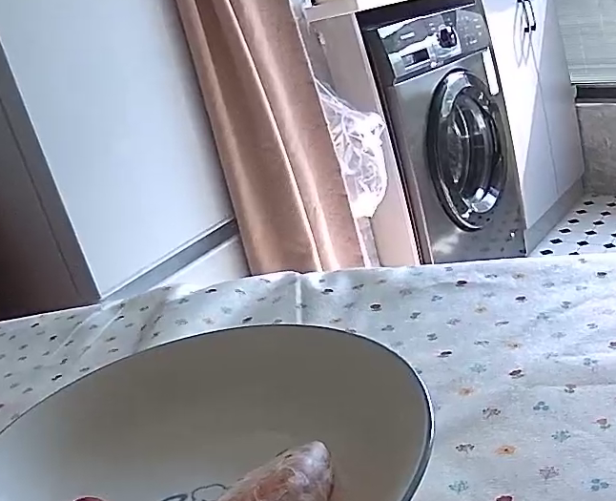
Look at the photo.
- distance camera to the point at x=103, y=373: 35 cm
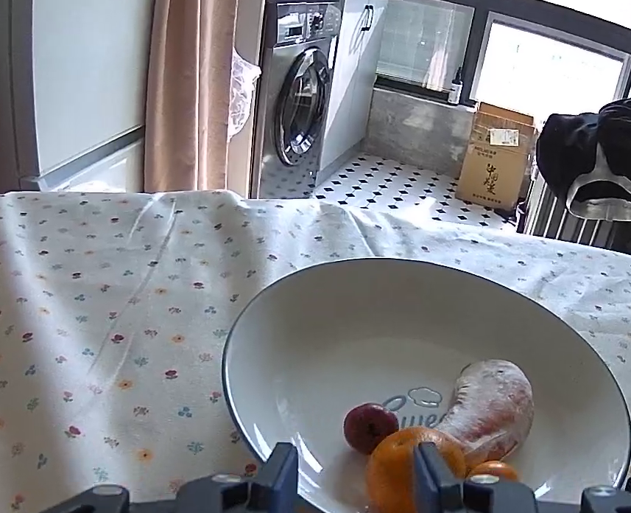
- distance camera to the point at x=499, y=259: 45 cm
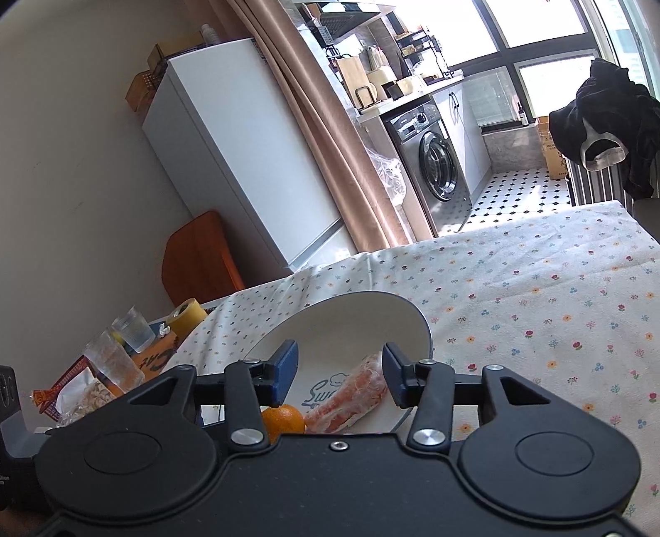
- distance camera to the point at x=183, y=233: 124 cm
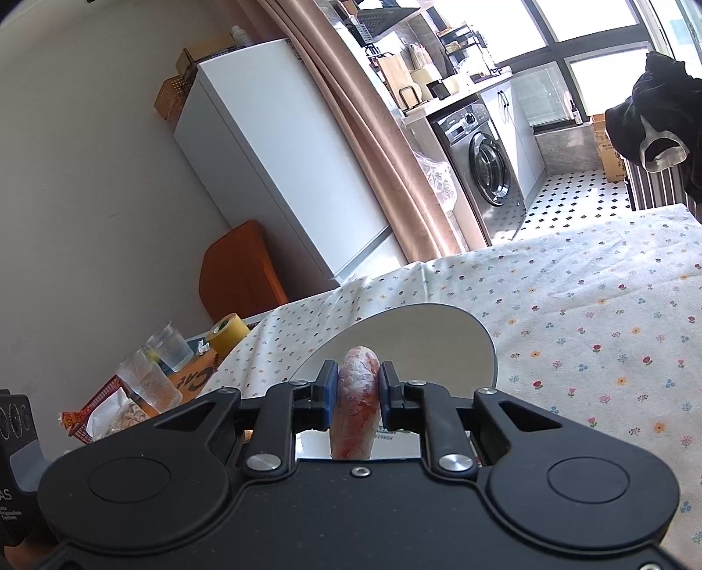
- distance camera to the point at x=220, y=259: 125 cm
